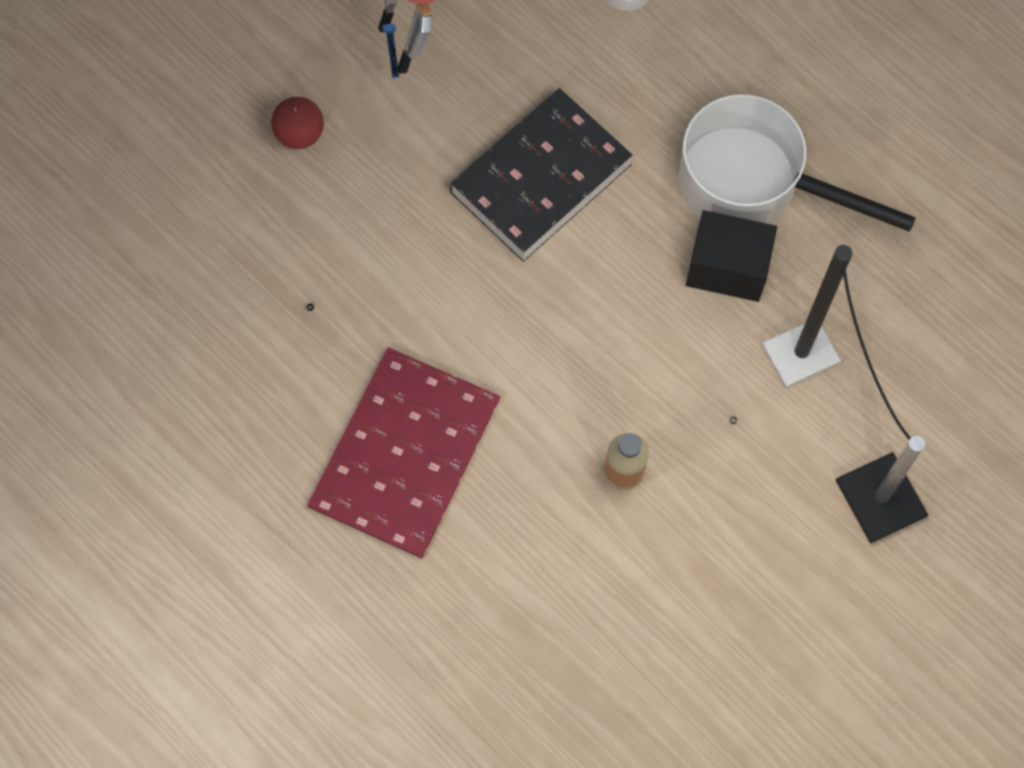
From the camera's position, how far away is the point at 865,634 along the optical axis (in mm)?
2698

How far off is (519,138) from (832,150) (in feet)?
1.48

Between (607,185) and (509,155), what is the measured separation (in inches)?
5.76

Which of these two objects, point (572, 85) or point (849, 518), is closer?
point (849, 518)

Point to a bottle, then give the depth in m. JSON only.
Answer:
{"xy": [626, 461], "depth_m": 2.669}

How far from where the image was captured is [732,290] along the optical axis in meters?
2.83

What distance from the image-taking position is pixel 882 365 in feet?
9.27

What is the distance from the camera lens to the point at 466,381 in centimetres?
279.6

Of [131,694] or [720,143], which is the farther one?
[720,143]

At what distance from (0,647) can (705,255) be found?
42.12 inches

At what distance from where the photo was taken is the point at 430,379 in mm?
2797

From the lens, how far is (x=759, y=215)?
2838 mm

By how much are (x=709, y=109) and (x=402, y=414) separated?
23.82 inches

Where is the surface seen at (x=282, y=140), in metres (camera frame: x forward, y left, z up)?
(2.880, 0.322, 0.342)

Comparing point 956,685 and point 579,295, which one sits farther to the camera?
point 579,295

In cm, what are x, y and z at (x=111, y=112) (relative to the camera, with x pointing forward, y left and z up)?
(293.6, 57.3, 38.9)

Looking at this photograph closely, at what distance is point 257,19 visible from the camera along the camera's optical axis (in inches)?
117.73

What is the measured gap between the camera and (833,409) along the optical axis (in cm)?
280.2
